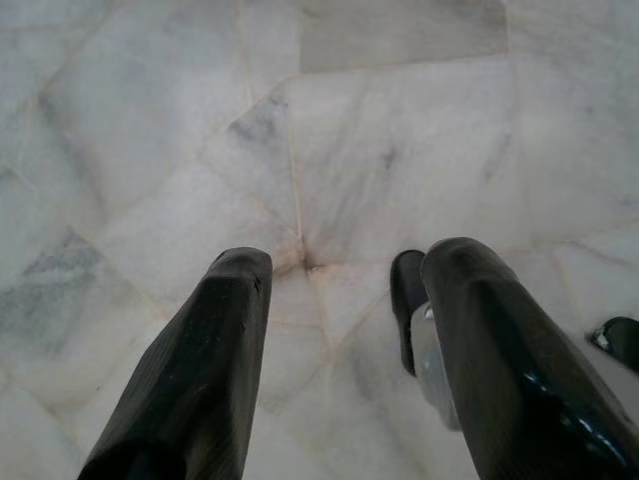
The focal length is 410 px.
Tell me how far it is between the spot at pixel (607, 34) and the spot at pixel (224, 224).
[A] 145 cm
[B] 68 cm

B

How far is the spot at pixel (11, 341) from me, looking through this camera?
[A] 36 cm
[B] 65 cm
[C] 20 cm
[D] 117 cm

B

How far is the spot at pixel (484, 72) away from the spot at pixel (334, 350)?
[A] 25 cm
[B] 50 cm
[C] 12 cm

B

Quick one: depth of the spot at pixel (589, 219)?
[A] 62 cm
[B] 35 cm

A

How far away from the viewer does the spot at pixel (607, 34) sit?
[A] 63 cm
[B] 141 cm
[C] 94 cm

A

